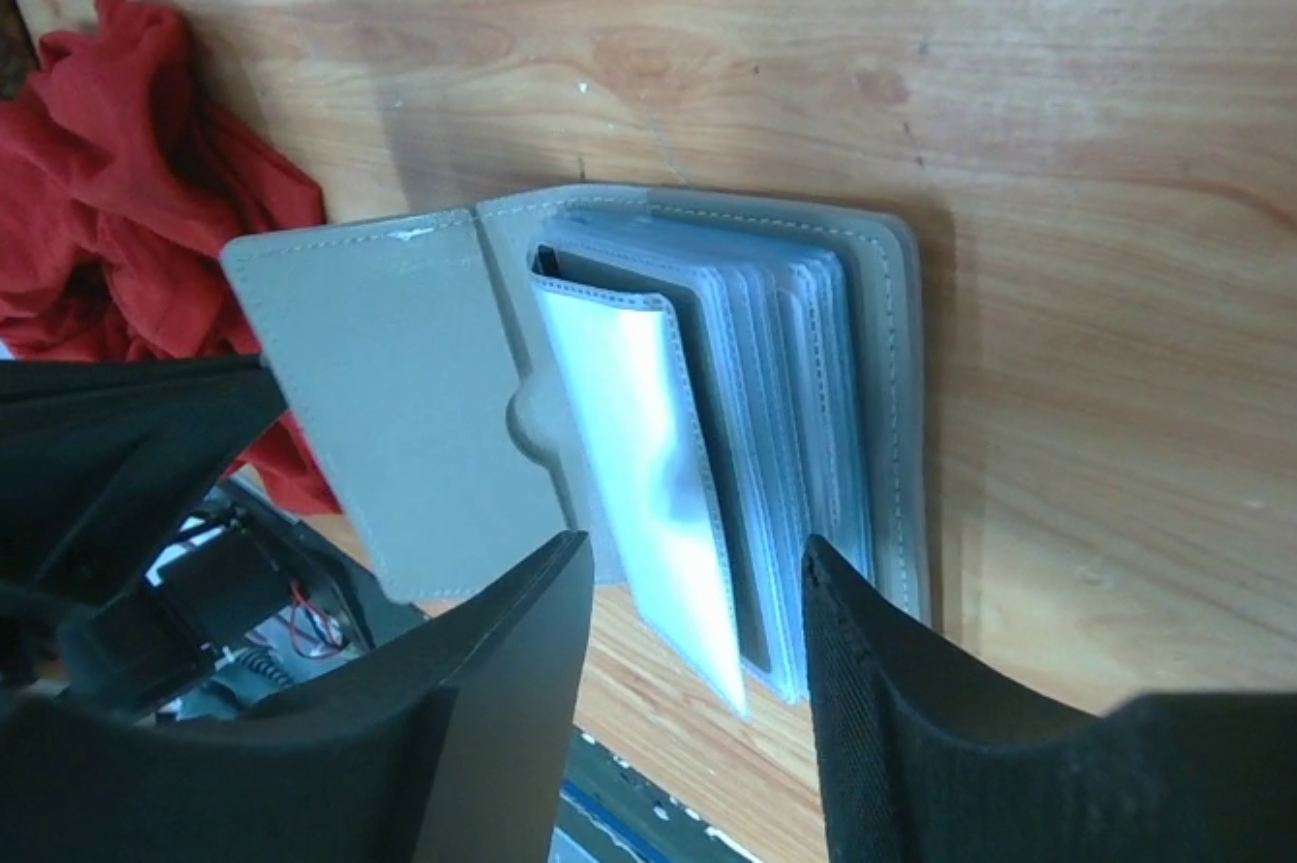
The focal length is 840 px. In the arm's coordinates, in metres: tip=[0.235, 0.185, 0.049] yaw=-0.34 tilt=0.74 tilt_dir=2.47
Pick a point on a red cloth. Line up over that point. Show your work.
Red cloth: pixel (105, 178)
Spot straight below the gripper: (701, 540)
Gap right in the image ≈ -0.233 m
Gap up in the image ≈ 0.017 m
Image right, in the arm's axes = (cos(yaw), sin(yaw)) = (cos(-0.34), sin(-0.34)) = (0.943, -0.333)
Image up, in the arm's axes = (-sin(yaw), cos(yaw)) = (0.333, 0.943)
Move = gap right · image right + gap up · image up = -0.233 · (0.943, -0.333) + 0.017 · (0.333, 0.943) = (-0.214, 0.094) m
New position = tip + move = (0.235, 0.185) + (-0.214, 0.094) = (0.021, 0.279) m
Length of the move = √((-0.214)² + 0.094²) = 0.234 m
Lined up before moving (within 0.02 m)? 0.234 ≥ 0.02, so no
